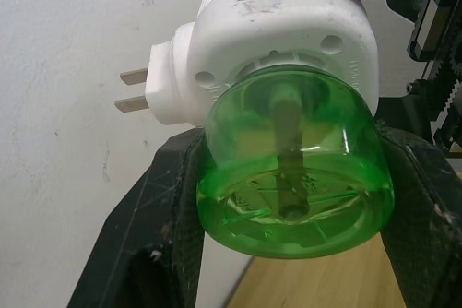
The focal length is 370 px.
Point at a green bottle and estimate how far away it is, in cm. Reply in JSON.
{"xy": [295, 184], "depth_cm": 7.3}
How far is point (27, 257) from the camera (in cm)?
22.3
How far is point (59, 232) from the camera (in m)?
0.239
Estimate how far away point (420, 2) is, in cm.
13.8
